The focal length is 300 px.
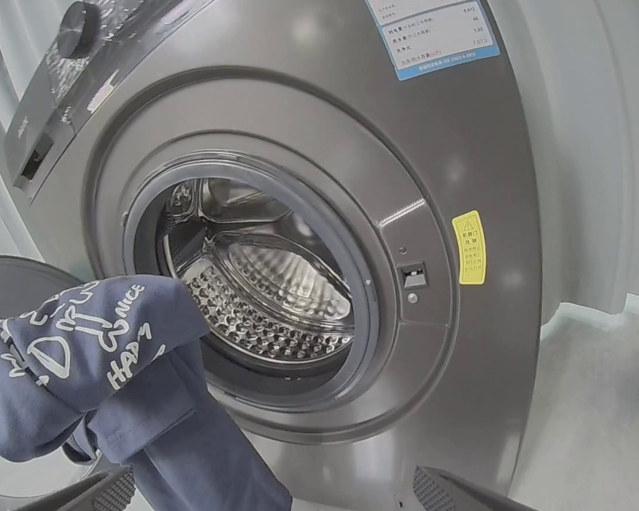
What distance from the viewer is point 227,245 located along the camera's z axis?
2.167 feet

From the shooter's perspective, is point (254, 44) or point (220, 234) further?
point (220, 234)

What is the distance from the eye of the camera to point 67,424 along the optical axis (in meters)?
0.128

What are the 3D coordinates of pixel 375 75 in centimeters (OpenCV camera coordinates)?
(3.8, -11.7, 18.9)

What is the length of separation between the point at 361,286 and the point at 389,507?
16.46 inches

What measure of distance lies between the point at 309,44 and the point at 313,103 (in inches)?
1.59

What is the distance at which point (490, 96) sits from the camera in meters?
0.174

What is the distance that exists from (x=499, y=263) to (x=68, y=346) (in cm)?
30.5

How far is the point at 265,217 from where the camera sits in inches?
23.10

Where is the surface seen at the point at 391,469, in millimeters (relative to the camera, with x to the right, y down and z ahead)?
(110, 284, 346)

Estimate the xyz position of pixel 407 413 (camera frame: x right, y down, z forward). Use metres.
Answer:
(0.102, 0.167, 0.298)

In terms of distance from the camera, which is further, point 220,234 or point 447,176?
point 220,234

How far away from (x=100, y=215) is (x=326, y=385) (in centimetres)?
35.0

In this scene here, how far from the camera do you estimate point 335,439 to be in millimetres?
353

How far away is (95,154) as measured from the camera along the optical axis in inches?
10.86

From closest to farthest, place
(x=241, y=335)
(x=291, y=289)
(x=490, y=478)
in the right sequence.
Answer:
(x=490, y=478) < (x=241, y=335) < (x=291, y=289)

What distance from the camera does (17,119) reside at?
284mm

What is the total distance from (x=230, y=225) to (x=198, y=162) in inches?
15.36

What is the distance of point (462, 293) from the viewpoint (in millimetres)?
230

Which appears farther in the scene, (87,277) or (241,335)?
(241,335)

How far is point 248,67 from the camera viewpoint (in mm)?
206

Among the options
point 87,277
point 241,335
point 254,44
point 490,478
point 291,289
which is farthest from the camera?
point 291,289

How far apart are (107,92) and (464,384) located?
1.436ft
